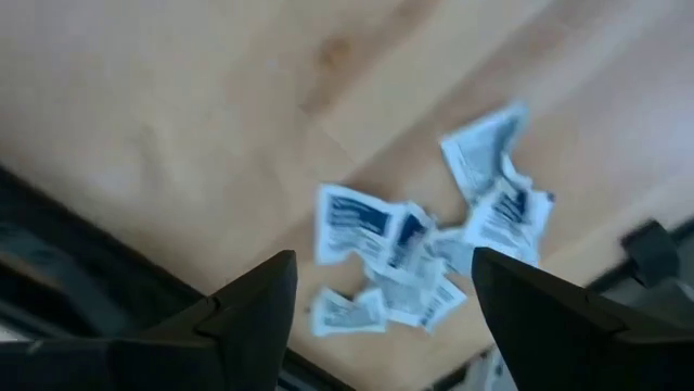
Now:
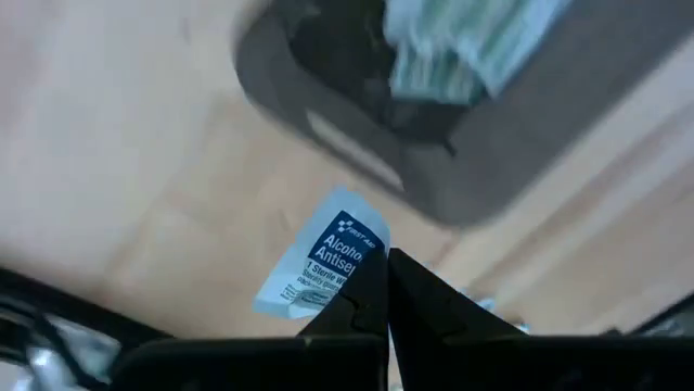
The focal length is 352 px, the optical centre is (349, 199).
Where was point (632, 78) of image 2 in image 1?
out of view
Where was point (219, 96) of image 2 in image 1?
out of view
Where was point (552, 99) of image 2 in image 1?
out of view
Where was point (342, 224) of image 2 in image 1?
moved
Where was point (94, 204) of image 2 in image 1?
out of view
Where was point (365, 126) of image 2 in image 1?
out of view
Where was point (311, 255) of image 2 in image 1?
moved
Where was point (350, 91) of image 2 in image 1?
out of view
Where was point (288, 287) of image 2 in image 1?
moved
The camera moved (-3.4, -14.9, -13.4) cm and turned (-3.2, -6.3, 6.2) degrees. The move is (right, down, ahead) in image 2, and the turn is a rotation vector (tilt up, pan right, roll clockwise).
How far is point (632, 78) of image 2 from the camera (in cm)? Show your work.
Match in image 1: out of view, so can't triangulate
Estimated depth: about 22.1 cm
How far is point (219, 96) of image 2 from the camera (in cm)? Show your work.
Match in image 1: out of view, so can't triangulate
Estimated depth: about 20.9 cm
